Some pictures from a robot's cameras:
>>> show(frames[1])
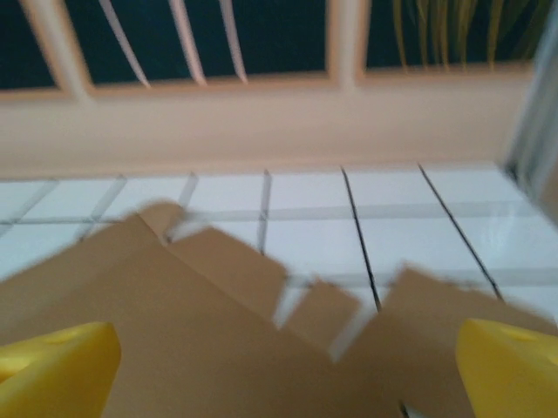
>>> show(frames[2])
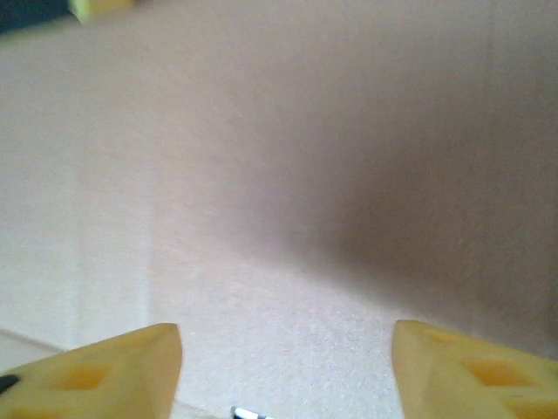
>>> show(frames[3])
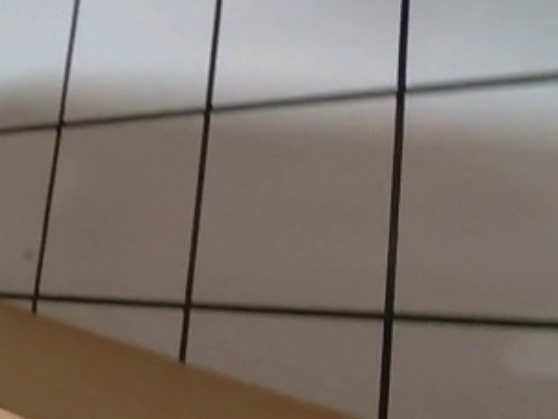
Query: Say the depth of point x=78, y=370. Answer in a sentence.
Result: The camera depth at point x=78, y=370 is 26.0 cm.
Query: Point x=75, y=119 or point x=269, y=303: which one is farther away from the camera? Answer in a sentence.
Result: Comparing how far point x=75, y=119 and point x=269, y=303 are from the camera, the farther is point x=75, y=119.
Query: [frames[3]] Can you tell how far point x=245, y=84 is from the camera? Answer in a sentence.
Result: Point x=245, y=84 lies at roughly 36.9 cm from the camera.
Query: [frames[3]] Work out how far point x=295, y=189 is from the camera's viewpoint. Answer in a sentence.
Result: The distance from the camera to point x=295, y=189 is 34.3 cm.
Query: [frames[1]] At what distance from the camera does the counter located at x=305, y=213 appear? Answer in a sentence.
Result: The camera sees the counter located at x=305, y=213 at a depth of 38.4 cm.
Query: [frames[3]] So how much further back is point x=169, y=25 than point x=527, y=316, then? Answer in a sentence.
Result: The distance from the camera to point x=169, y=25 exceeds that to point x=527, y=316 by 11.0 cm.
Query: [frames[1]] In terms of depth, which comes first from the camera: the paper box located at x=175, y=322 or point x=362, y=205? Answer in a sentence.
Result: Comparing how far the paper box located at x=175, y=322 and point x=362, y=205 are from the camera, the nearer is the paper box located at x=175, y=322.
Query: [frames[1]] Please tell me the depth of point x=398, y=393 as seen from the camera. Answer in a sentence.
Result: Relative to the camera, point x=398, y=393 sits at a depth of 21.8 cm.
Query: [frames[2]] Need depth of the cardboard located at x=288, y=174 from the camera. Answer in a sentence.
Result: The camera is separated from the cardboard located at x=288, y=174 by 14.2 cm.
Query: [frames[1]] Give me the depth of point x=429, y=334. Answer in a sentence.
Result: From the lens, point x=429, y=334 is about 25.0 cm away.
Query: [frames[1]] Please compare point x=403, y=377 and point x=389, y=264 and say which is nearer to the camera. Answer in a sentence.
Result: Comparing point x=403, y=377 and point x=389, y=264, the smaller distance from the camera belongs to point x=403, y=377.
